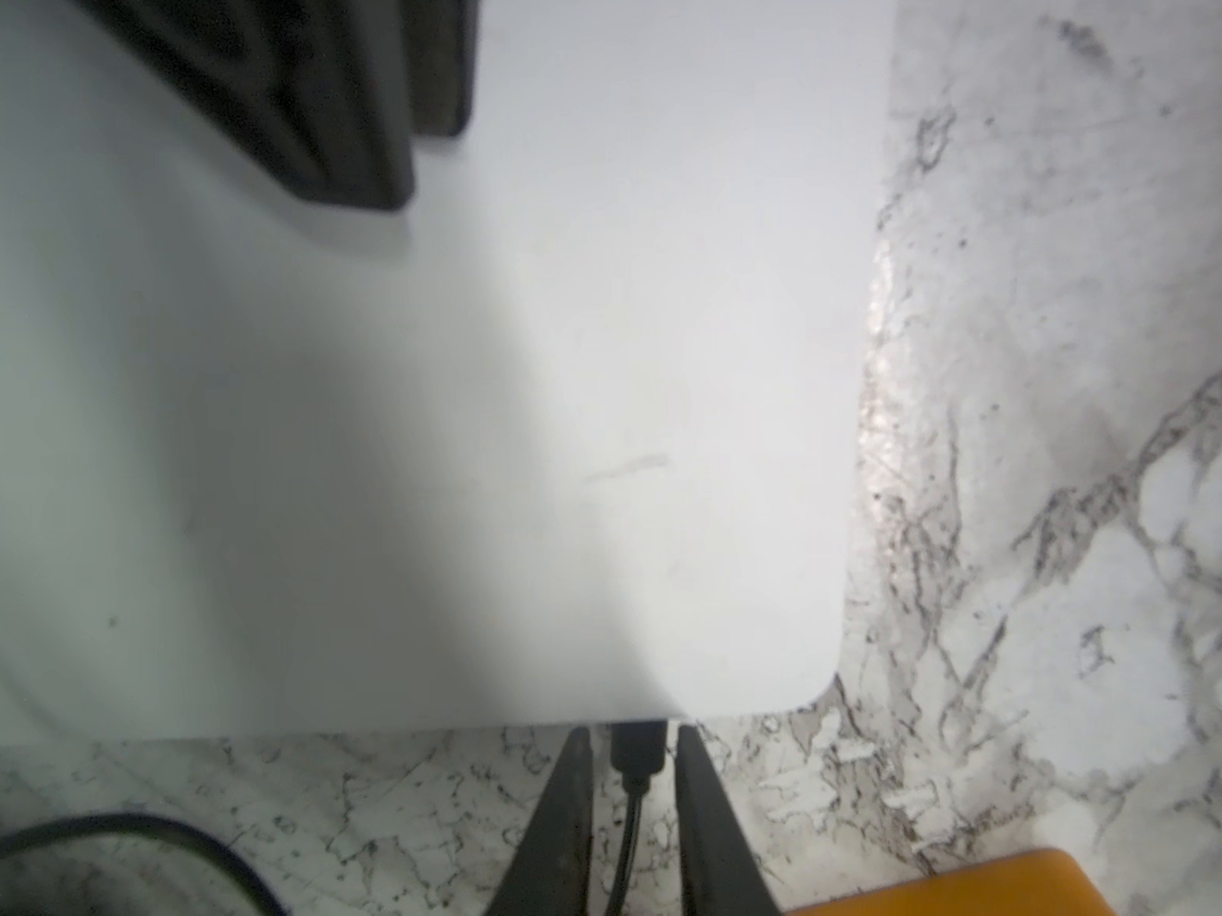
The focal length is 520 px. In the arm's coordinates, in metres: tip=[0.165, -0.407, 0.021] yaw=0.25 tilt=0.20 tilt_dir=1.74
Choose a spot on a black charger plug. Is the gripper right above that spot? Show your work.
Black charger plug: pixel (639, 749)
Going straight down, the gripper lands at: (620, 751)
Error right in the picture ≈ 0.003 m
Error up in the picture ≈ 0.000 m
Picture right, in the arm's axes = (cos(yaw), sin(yaw)) = (cos(0.25), sin(0.25)) = (0.969, 0.247)
Picture up, in the arm's axes = (-sin(yaw), cos(yaw)) = (-0.247, 0.969)
Move = error right × picture right + error up × picture up = 0.003 × (0.969, 0.247) + 0.000 × (-0.247, 0.969) = (0.003, 0.001) m
Target = tip + move = (0.165, -0.407) + (0.003, 0.001) = (0.168, -0.406) m
Distance to move = √(0.003² + 0.001²) = 0.003 m
Lined up (within 0.02 m)? 0.003 < 0.02, so yes
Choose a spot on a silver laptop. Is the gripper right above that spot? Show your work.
Silver laptop: pixel (340, 467)
Going straight down, the gripper lands at: (620, 751)
Error right in the picture ≈ -0.040 m
Error up in the picture ≈ 0.053 m
Picture right, in the arm's axes = (cos(yaw), sin(yaw)) = (cos(0.25), sin(0.25)) = (0.969, 0.247)
Picture up, in the arm's axes = (-sin(yaw), cos(yaw)) = (-0.247, 0.969)
Move = error right × picture right + error up × picture up = -0.040 × (0.969, 0.247) + 0.053 × (-0.247, 0.969) = (-0.052, 0.041) m
Target = tip + move = (0.165, -0.407) + (-0.052, 0.041) = (0.113, -0.366) m
Distance to move = √((-0.052)² + 0.041²) = 0.066 m
Lined up (within 0.02 m)? 0.066 ≥ 0.02, so no
